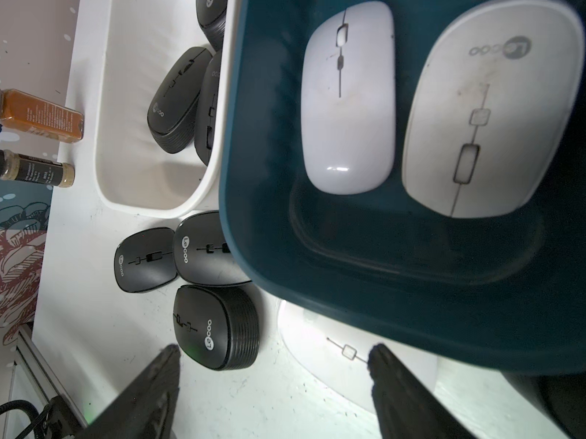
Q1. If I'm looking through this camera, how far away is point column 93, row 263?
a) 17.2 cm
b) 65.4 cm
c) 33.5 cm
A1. c)

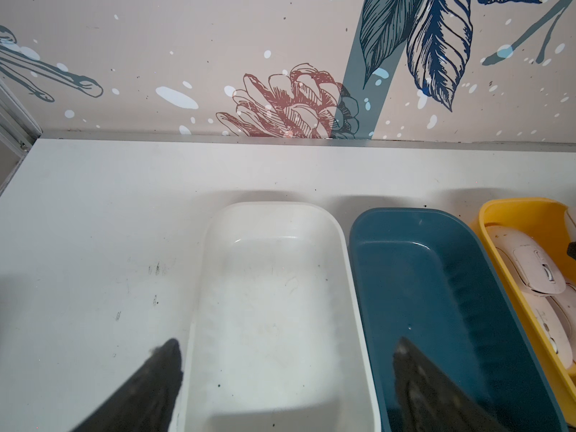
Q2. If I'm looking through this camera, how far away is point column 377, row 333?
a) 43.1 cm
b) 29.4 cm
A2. b)

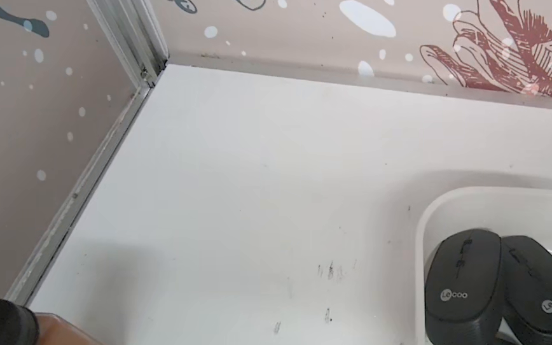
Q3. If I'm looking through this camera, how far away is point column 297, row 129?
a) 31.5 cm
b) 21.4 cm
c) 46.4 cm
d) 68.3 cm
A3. c)

